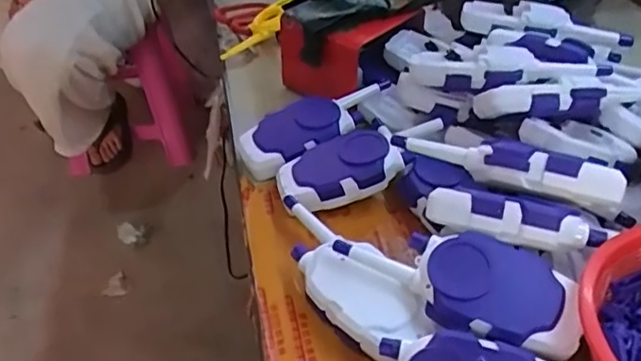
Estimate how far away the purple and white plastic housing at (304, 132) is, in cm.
57.7
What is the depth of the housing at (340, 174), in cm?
52.2
